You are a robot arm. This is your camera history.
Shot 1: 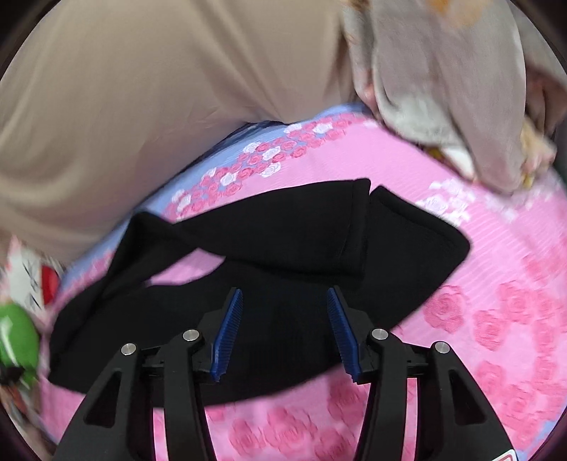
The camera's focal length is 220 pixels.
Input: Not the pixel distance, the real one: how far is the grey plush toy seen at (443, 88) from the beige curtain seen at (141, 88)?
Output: about 50 cm
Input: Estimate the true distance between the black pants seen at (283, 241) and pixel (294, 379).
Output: about 13 cm
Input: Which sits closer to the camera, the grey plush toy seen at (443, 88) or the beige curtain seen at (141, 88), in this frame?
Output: the grey plush toy
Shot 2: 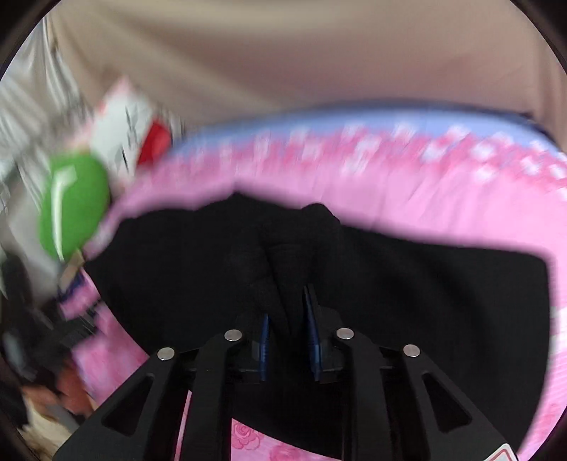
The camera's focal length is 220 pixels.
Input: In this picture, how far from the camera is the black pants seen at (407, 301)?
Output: about 13 cm
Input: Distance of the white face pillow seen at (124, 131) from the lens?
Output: about 50 cm
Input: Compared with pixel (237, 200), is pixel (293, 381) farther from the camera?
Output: no
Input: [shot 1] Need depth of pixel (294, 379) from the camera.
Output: about 13 cm
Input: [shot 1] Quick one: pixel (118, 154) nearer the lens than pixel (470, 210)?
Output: no
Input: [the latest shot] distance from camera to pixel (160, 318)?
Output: about 20 cm
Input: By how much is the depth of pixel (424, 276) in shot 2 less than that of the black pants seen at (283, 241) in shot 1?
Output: 7 cm
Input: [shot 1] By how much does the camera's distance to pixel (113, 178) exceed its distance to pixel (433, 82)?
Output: about 18 cm
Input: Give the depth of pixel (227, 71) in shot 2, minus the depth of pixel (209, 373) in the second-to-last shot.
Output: 28 cm
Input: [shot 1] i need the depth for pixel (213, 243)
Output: about 25 cm
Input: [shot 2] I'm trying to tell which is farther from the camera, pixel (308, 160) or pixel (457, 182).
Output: pixel (308, 160)
